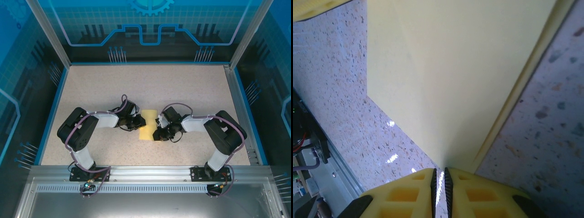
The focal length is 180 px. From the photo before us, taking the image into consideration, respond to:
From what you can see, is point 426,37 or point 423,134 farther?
point 423,134

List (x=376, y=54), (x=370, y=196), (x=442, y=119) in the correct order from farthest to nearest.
(x=376, y=54) → (x=442, y=119) → (x=370, y=196)

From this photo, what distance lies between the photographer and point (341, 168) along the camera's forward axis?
0.915 feet

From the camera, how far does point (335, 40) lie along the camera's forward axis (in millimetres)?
144

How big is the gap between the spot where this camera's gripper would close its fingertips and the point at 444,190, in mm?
13

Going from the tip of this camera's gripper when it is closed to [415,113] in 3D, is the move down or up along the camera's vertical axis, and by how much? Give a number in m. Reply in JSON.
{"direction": "up", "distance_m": 0.033}

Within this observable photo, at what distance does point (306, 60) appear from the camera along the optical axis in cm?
22.9

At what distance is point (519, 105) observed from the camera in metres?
0.057

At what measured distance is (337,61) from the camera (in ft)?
0.505

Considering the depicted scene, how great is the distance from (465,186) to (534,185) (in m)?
0.024

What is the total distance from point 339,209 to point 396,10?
50.8 centimetres

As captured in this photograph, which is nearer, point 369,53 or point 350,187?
point 369,53

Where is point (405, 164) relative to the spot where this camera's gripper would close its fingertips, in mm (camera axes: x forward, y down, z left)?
(31, 3, 25)

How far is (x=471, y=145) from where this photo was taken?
7.6 cm

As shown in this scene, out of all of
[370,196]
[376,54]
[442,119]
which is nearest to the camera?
[370,196]

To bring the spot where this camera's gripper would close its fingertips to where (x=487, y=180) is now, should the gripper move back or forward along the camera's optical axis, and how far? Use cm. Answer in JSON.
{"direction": "back", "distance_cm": 2.0}

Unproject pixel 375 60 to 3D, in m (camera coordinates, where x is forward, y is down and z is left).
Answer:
(0.110, -0.031, 0.040)

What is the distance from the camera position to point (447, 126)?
8.3 cm

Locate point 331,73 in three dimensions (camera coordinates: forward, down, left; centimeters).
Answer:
(17.4, -3.7, 10.6)

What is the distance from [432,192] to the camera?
7.3 centimetres

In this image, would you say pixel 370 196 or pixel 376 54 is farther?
pixel 376 54

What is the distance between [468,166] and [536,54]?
0.054 metres

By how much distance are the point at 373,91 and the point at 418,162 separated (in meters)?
0.058

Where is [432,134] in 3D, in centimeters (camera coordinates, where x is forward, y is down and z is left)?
(9.3, 1.3, 0.4)

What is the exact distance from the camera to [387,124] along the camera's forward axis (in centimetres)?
12.5

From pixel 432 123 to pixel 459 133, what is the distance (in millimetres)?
17

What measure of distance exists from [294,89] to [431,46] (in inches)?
16.21
